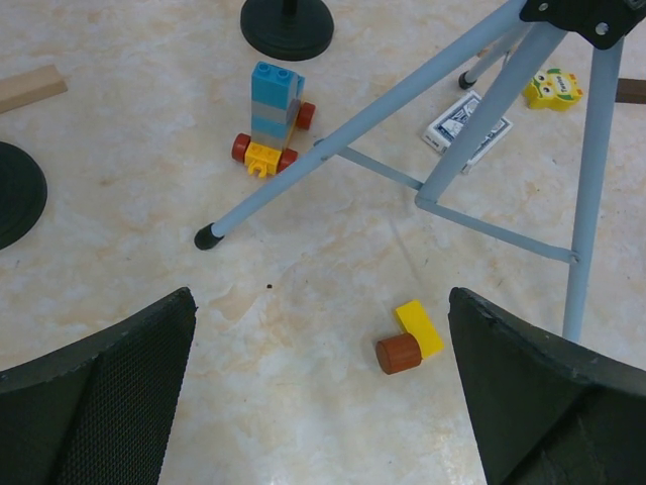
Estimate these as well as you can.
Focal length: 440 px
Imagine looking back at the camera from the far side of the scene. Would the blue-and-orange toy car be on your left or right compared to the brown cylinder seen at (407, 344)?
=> Right
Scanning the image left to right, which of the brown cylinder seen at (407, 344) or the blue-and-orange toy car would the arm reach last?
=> The brown cylinder
